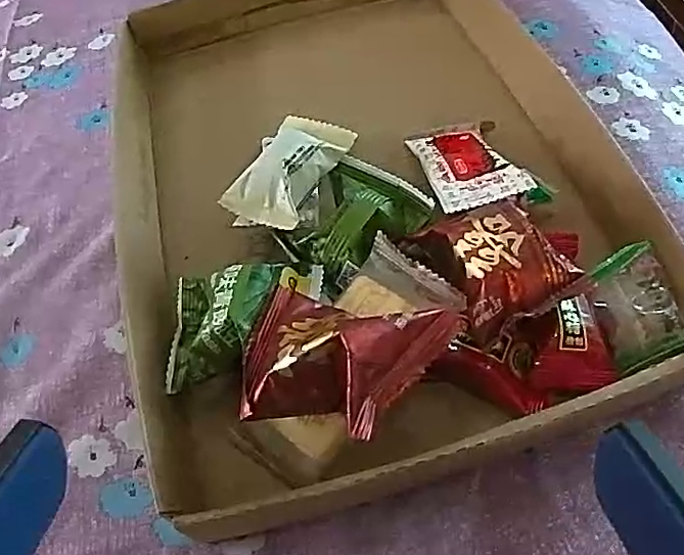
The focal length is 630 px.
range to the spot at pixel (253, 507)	7.1 inches.
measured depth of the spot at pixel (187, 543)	8.3 inches.
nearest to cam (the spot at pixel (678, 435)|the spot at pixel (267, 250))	The spot at pixel (678, 435).
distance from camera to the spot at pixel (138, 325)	9.1 inches.
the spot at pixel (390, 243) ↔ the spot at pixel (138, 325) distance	4.0 inches.
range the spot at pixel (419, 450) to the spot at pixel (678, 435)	4.0 inches.
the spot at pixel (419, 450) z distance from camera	8.7 inches.
